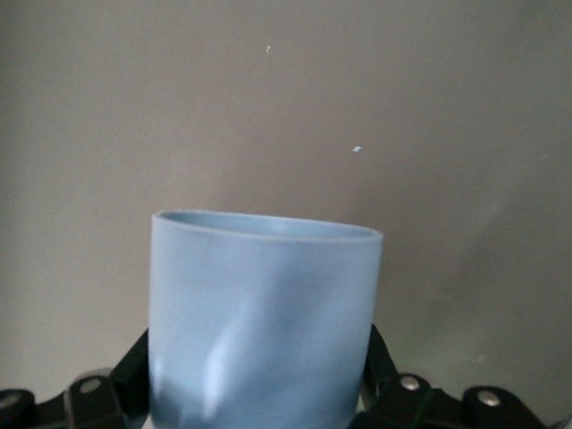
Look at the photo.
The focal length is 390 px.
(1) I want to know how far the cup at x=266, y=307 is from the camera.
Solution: 0.126 meters
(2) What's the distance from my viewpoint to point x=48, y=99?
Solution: 0.495 meters
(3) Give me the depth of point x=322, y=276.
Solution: 0.129 meters
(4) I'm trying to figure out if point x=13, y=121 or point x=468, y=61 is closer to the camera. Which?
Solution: point x=468, y=61
